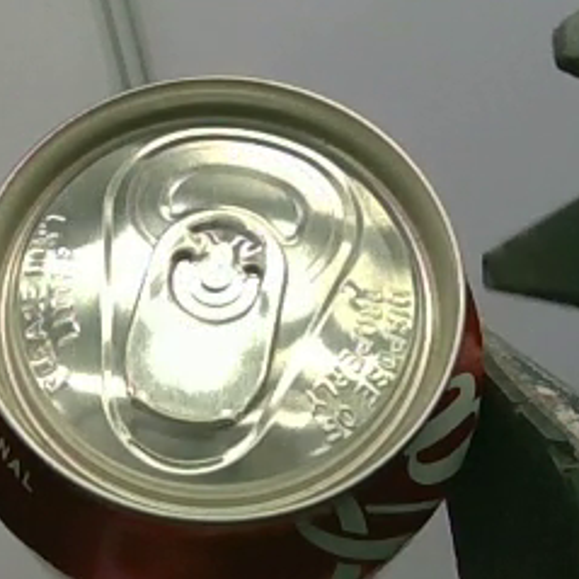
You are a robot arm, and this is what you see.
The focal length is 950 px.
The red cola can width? 5.9 cm.
